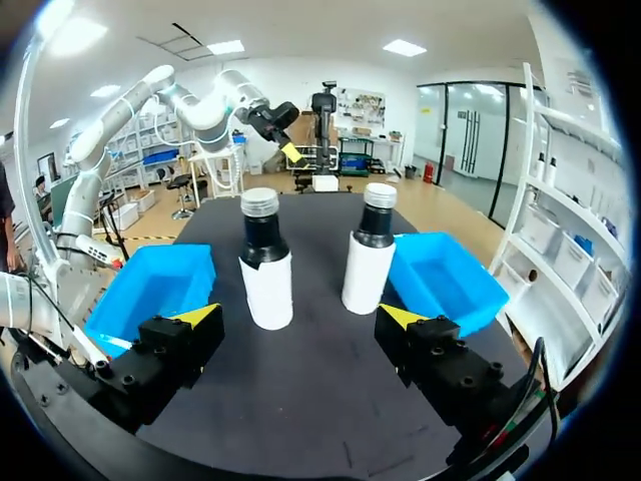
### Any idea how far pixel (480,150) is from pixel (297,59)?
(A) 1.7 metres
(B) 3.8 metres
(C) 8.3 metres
B

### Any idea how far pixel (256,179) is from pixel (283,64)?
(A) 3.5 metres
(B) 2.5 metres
B

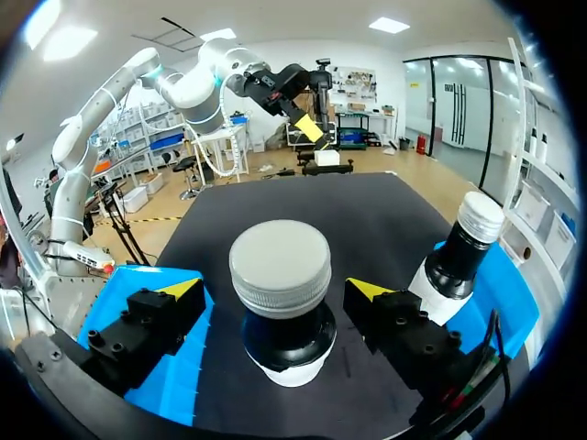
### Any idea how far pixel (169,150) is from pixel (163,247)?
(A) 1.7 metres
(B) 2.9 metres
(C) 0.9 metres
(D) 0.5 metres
B

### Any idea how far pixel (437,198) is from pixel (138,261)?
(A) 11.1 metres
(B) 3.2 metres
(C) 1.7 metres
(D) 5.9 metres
B

